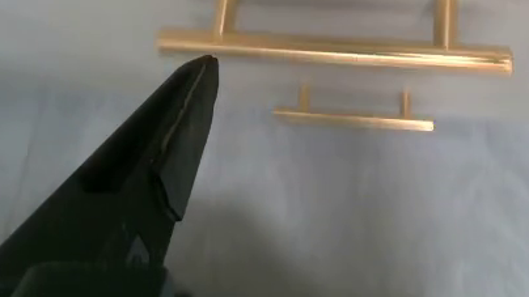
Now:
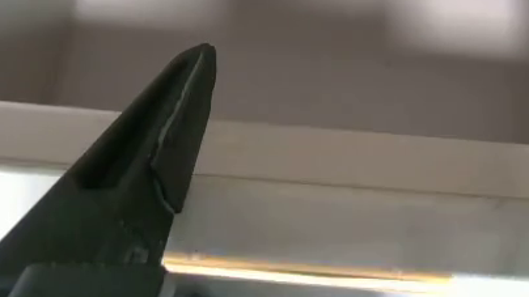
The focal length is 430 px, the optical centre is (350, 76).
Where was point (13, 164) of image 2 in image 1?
out of view
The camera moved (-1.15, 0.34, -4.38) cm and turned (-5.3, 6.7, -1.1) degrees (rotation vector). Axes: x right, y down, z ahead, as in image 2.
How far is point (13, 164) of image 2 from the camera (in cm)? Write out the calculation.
Match in image 1: out of view, so can't triangulate
Estimated depth ≈ 11.1 cm
